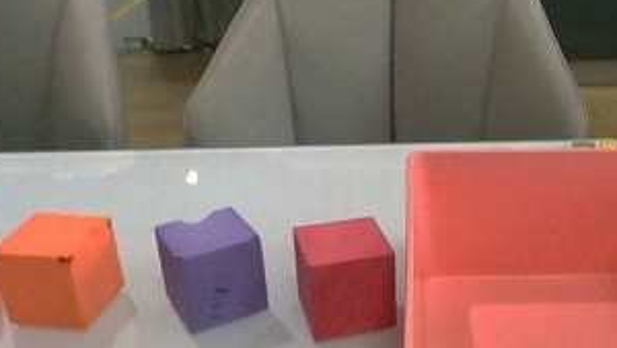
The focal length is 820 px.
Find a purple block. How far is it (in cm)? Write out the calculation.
Position in the image: (212, 260)
Edges: (201, 220), (228, 322)
Span in the image = sqrt((228 - 201)**2 + (322 - 220)**2) = 106 px
Physical span ~ 7.5 cm
Distance = focal length * physical span / span in the image = 820 * 7.5 / 106 = 58.0 cm
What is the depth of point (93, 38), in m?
1.01
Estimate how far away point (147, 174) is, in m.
0.83
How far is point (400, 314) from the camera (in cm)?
59.1
